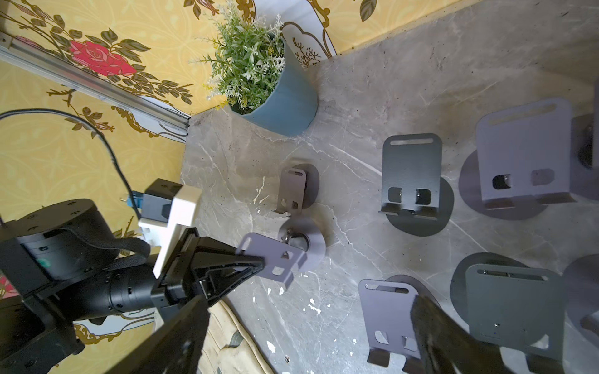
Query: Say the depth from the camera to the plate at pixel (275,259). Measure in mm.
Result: 253
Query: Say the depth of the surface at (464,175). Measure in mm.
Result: 269
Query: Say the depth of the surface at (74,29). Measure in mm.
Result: 435
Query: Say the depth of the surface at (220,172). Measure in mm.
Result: 558
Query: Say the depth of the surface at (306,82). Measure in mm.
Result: 368
